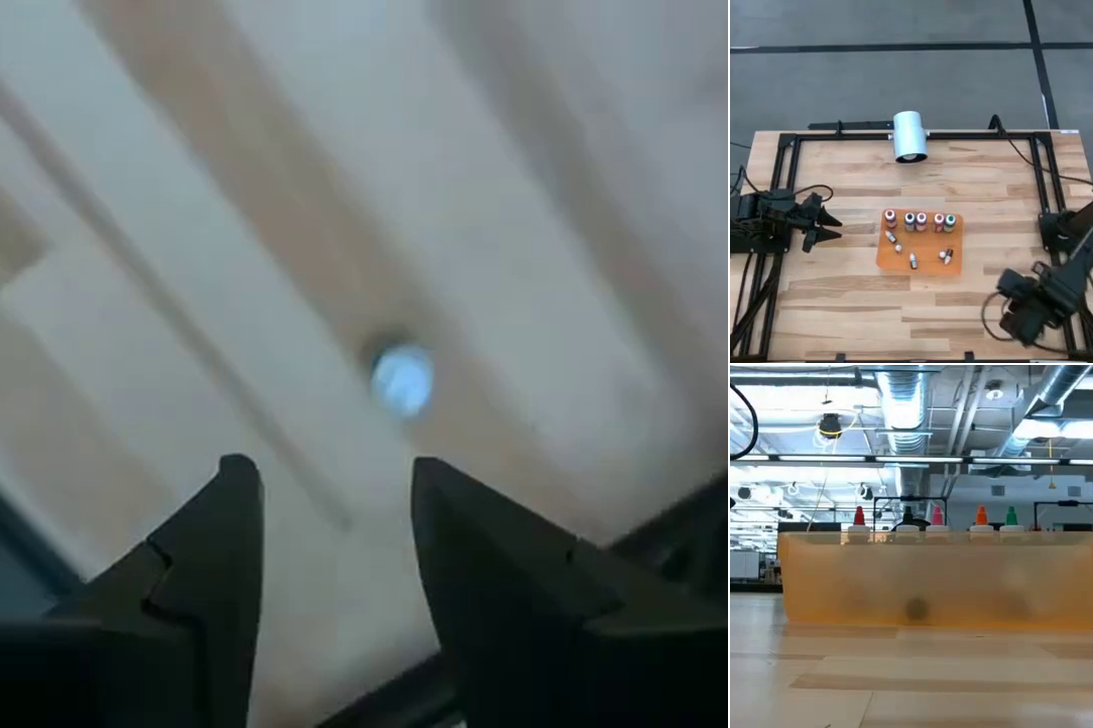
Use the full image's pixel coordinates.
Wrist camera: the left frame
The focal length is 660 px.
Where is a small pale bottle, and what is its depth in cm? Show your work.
Position in the image: (405, 378)
Endpoints: (371, 380), (432, 380)
Apparent size = 432 − 371 = 61 px
True size ≈ 2.0 cm
Distance from the camera = focal length × true size ÷ apparent size = 660 × 2.0 ÷ 61 = 21.6 cm
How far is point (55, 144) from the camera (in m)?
0.224
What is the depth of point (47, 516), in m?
0.267
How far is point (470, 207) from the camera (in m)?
0.233
